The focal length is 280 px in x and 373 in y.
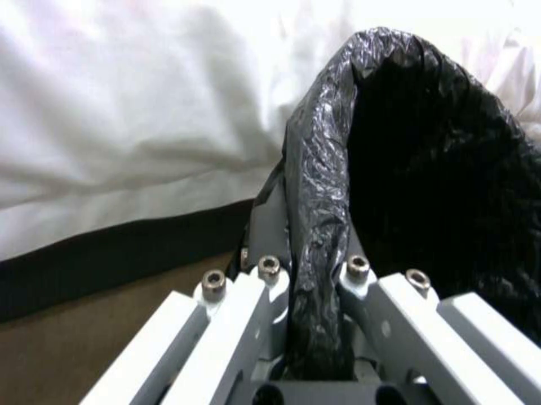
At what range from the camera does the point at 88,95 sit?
0.142m

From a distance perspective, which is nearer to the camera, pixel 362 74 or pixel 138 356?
pixel 138 356

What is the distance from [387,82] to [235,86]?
9.5 centimetres

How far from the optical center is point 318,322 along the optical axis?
86mm

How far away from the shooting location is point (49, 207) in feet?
0.563

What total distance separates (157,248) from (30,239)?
14.0 centimetres

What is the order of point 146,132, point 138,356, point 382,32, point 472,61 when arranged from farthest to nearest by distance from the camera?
point 472,61
point 146,132
point 382,32
point 138,356

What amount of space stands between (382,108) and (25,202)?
0.217 metres

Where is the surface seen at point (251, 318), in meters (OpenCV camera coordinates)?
(-0.005, 0.024, 0.073)

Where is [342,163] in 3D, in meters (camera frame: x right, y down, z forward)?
(0.028, -0.010, 0.107)

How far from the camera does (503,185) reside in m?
0.197

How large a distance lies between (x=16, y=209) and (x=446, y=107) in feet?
0.880

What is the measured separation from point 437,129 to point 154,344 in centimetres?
19.9

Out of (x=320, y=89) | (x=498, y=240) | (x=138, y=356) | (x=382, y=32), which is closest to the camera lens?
(x=138, y=356)

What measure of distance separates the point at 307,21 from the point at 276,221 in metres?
0.135

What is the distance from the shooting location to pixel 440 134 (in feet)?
0.631

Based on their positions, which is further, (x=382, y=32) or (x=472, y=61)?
(x=472, y=61)

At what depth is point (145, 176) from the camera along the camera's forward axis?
191 millimetres

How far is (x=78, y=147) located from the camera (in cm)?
15.2

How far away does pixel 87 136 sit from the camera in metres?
0.152

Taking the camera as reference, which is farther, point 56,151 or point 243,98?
point 243,98

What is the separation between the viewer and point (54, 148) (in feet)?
0.480

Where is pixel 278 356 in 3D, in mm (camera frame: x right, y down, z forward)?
(3, 40, 93)
